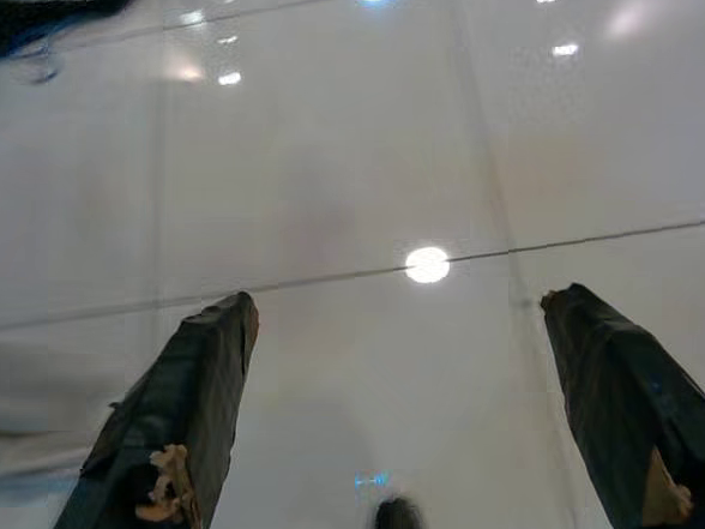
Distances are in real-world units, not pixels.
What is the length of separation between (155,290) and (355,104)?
1.546 ft

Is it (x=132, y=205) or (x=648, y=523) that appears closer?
(x=648, y=523)

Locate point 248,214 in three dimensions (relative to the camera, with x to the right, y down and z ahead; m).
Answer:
(-0.177, -0.087, 0.823)

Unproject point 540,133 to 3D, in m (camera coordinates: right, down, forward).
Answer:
(0.318, -0.222, 0.808)

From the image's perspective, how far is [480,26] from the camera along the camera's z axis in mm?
866

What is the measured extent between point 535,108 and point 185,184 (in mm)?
624

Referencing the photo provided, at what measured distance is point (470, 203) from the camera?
79.1cm

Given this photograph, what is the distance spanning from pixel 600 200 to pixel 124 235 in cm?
81.0

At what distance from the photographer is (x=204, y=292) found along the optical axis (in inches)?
31.38

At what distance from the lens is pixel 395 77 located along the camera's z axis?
85.8cm

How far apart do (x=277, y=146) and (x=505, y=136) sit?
15.50 inches

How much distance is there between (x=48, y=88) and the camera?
0.955 meters

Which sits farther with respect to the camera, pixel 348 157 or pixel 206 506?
pixel 348 157

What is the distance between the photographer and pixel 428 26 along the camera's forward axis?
0.878 metres

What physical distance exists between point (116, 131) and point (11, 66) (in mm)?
311

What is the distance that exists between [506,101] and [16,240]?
2.994ft

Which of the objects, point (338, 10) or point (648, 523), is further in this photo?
point (338, 10)

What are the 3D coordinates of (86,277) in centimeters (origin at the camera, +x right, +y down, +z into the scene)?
(-46.3, 2.2, 84.1)

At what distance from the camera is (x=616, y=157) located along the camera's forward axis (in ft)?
2.601

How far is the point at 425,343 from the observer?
754 millimetres

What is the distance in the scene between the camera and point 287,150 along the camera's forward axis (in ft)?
2.767
